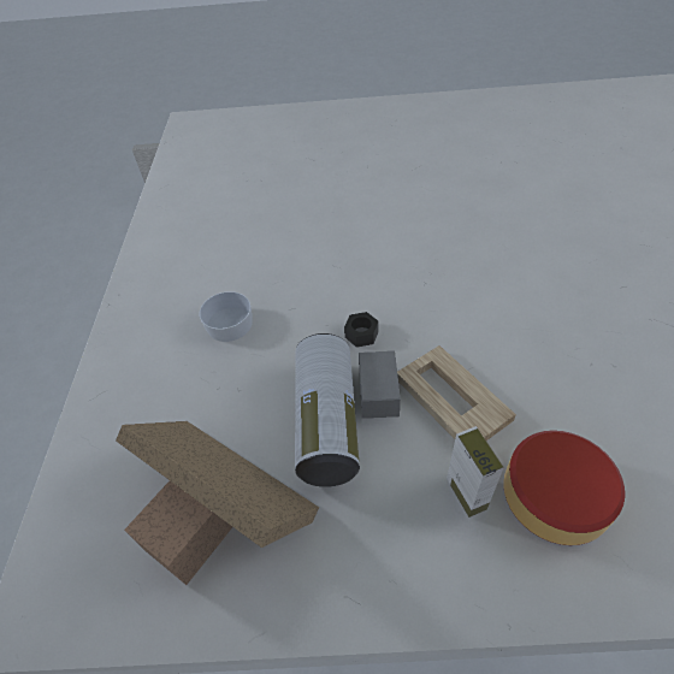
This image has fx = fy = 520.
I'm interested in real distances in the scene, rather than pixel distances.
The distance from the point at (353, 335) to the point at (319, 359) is 3 in.
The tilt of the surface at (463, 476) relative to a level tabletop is 90°.
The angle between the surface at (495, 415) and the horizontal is 0°.
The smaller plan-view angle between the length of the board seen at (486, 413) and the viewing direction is 31°.
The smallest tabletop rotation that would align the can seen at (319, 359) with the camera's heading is 1°.
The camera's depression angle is 49°.
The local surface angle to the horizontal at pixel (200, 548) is 90°.
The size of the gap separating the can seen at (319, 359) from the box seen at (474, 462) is 3 in.
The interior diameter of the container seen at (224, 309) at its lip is 2 in.
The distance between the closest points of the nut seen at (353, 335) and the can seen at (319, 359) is 1 in.
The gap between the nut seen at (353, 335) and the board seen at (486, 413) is 2 in.
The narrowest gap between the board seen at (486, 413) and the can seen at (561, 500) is 1 in.
